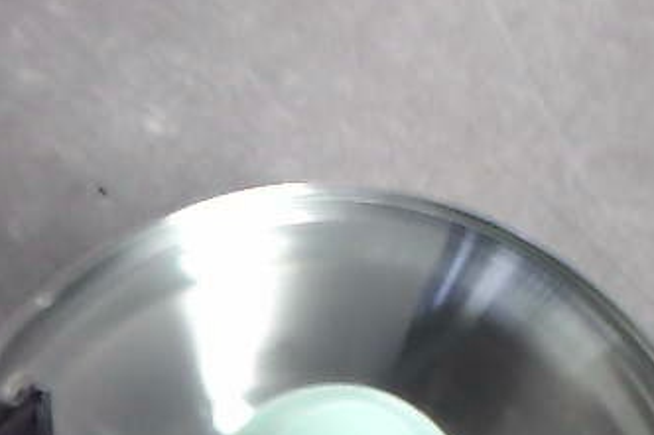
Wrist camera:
<question>i need the depth for the lid at x=259, y=294
Reply in plain English.</question>
<answer>The camera sees the lid at x=259, y=294 at a depth of 191 mm.</answer>
<question>am i left of the lid at x=259, y=294</question>
<answer>No.</answer>
